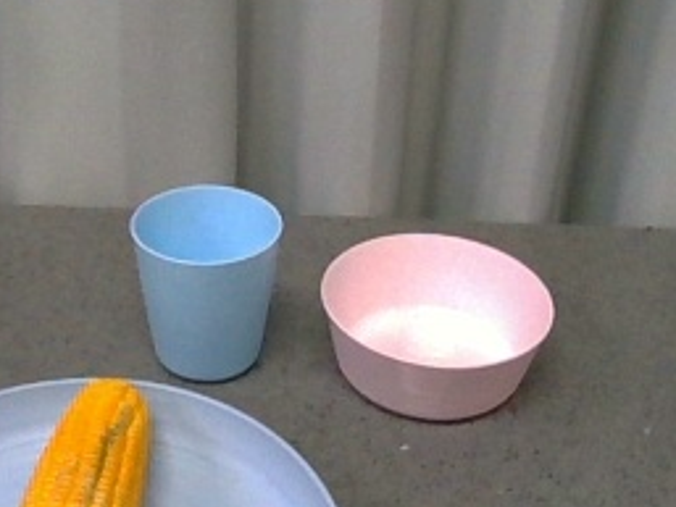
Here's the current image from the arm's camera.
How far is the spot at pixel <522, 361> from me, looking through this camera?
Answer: Roughly 52.5 centimeters
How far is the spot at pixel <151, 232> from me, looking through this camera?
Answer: Roughly 54.6 centimeters
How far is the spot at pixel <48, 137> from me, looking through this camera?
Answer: Roughly 68.5 centimeters
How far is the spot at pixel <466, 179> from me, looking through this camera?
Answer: Roughly 74.5 centimeters
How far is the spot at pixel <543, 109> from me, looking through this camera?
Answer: Roughly 69.6 centimeters
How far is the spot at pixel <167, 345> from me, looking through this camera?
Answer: Roughly 54.7 centimeters
